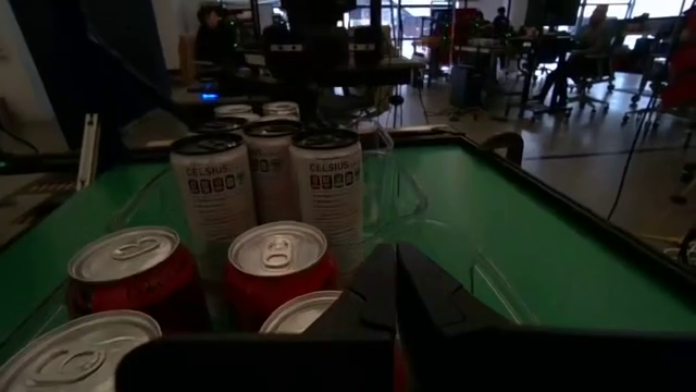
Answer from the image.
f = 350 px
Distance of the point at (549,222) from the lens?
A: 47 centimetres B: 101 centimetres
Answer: A
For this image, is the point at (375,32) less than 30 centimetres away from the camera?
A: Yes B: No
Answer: B
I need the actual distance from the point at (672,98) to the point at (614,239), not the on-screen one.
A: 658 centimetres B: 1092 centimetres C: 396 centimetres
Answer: C
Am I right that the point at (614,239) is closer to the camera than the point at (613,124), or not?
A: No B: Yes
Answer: B
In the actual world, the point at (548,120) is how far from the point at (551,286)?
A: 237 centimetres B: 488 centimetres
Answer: B
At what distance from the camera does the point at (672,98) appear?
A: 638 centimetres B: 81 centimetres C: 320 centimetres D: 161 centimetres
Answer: C
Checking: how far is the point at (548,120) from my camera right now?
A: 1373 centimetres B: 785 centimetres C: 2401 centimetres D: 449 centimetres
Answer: D
